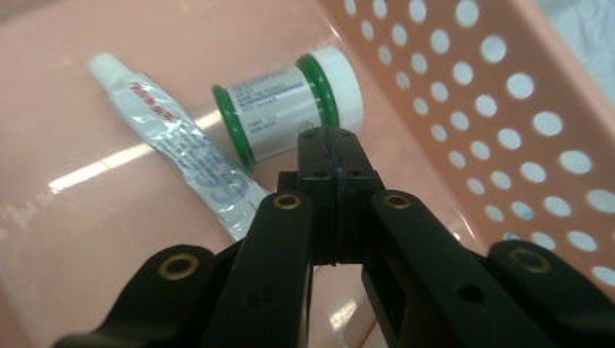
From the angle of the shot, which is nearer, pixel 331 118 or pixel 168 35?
pixel 331 118

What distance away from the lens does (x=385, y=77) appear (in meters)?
0.158

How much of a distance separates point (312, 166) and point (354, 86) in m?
0.052

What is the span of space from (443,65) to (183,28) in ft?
0.418

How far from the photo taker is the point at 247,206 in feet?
0.457

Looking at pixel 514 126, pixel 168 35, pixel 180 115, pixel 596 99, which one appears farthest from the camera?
pixel 168 35

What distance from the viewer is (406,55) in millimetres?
138

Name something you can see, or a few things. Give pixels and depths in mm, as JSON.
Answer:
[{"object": "hole-dotted wall", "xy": [524, 109], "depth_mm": 106}, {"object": "cylindrical bottle", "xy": [282, 106], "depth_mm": 124}]

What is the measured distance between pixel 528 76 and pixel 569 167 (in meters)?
0.034

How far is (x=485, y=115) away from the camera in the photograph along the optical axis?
0.120 m

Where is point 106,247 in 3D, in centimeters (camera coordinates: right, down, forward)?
(-9.0, 3.2, 13.9)

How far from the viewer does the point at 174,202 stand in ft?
0.480

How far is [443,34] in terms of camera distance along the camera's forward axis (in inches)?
4.59

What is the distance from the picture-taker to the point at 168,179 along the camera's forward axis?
14.8cm

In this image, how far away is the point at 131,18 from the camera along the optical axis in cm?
15.8

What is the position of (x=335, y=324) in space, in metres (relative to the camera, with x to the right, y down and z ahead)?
(0.013, 0.070, 0.148)

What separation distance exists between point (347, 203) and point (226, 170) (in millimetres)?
72

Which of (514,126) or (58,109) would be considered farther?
(58,109)
